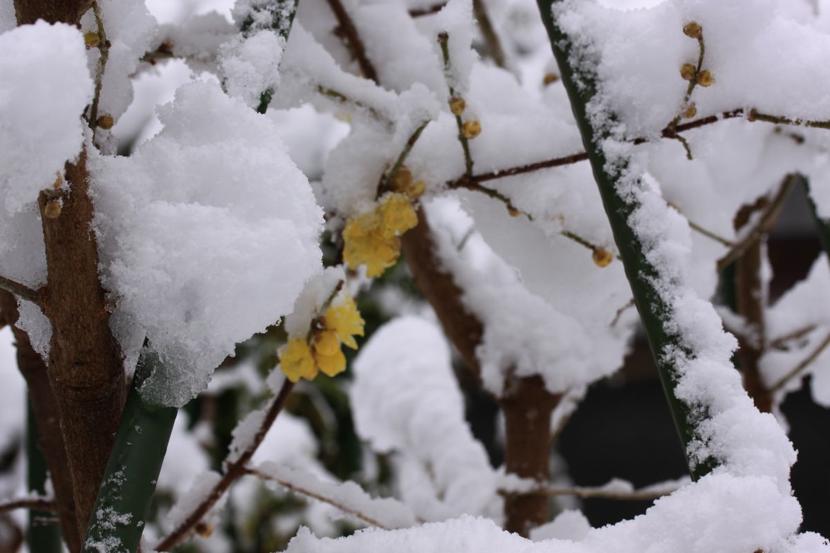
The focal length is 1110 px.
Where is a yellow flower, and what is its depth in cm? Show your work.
Position in the image: (378, 235)
Opposite edges: (352, 266), (407, 199)
Size in the image = √((407 - 352)² + (266 - 199)²) = 87 px
True size ≈ 4.3 cm
Distance from the camera = focal length · true size / size in the image = 1110 · 4.3 / 87 = 54.9 cm
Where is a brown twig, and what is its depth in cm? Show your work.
Position in the image: (316, 497)
Opposite edges: (245, 469), (387, 527)
Size in the image = √((387 - 245)² + (527 - 469)²) = 153 px
True size ≈ 7.6 cm
Distance from the camera = focal length · true size / size in the image = 1110 · 7.6 / 153 = 55.1 cm
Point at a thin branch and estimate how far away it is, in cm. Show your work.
Position in the image: (603, 493)
Opposite edges: (499, 491), (676, 489)
Size in the image = √((676 - 499)² + (491 - 489)²) = 177 px
True size ≈ 10.3 cm
Distance from the camera = focal length · true size / size in the image = 1110 · 10.3 / 177 = 64.6 cm
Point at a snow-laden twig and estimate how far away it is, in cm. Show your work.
Position in the image: (339, 497)
Opposite edges: (245, 469), (415, 523)
Size in the image = √((415 - 245)² + (523 - 469)²) = 178 px
True size ≈ 9.0 cm
Distance from the camera = focal length · true size / size in the image = 1110 · 9.0 / 178 = 56.1 cm
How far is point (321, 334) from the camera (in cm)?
51.9
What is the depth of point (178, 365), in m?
0.410
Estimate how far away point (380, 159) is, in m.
0.556
